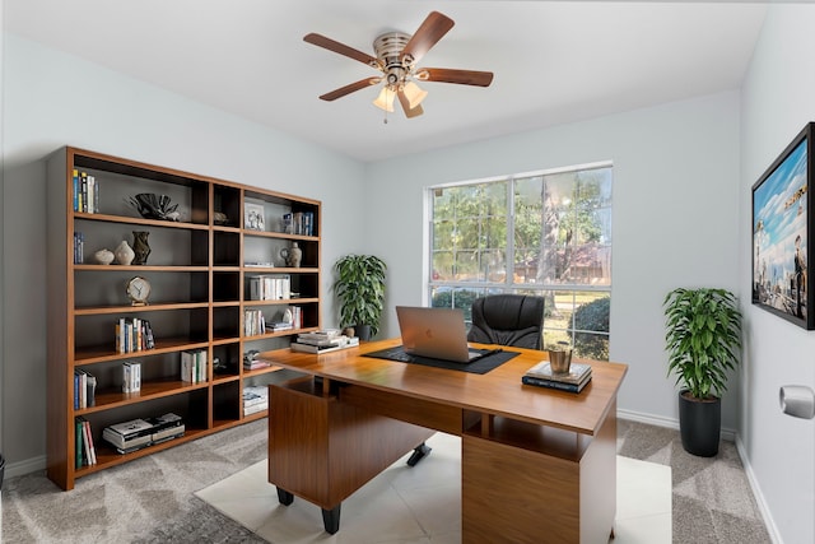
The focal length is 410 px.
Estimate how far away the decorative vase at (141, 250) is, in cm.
286.5
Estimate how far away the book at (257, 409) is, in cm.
342.7
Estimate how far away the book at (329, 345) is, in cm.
236.5
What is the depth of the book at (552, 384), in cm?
160.9
